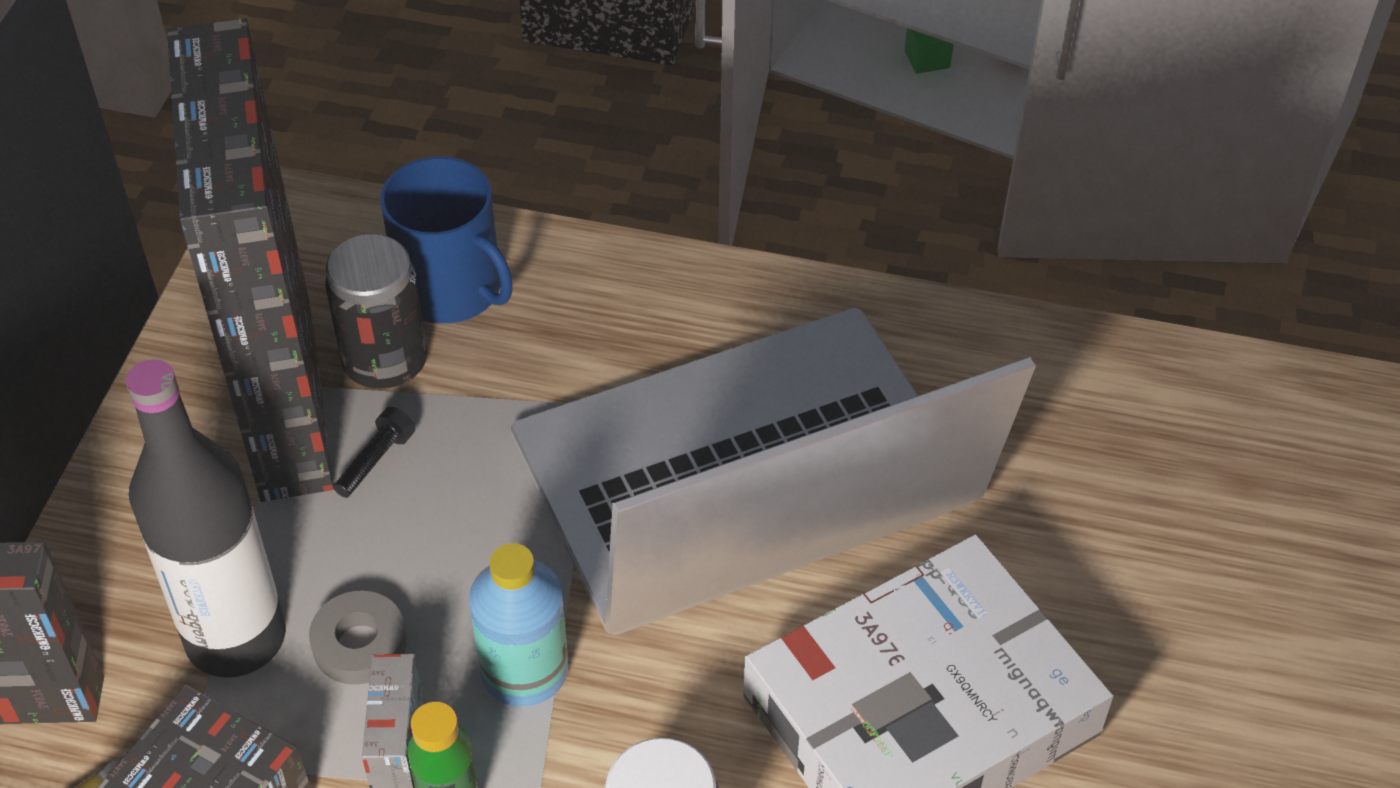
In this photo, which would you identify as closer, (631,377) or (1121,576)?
(1121,576)

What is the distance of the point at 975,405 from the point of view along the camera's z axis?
1397 mm

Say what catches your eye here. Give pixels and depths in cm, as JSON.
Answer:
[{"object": "bottle", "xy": [440, 749], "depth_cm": 129.9}]

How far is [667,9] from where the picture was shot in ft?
8.981

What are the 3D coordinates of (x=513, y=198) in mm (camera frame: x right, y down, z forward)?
(-251, -263, 2652)

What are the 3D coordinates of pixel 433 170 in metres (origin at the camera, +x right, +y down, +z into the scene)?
(-0.223, -0.187, 1.652)

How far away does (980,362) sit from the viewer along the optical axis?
1648 millimetres

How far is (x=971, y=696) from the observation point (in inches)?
54.36

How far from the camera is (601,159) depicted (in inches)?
106.29

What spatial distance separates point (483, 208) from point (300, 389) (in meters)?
0.241

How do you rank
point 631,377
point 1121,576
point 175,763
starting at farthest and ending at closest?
1. point 631,377
2. point 1121,576
3. point 175,763

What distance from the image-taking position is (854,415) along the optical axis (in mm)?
1594

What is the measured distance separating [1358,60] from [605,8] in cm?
101.4

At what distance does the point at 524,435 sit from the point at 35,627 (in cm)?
41.6

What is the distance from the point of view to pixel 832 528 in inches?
58.11

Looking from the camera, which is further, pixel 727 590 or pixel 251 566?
pixel 727 590

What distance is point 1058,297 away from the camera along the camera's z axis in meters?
2.545

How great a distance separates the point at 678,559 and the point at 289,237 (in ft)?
1.319
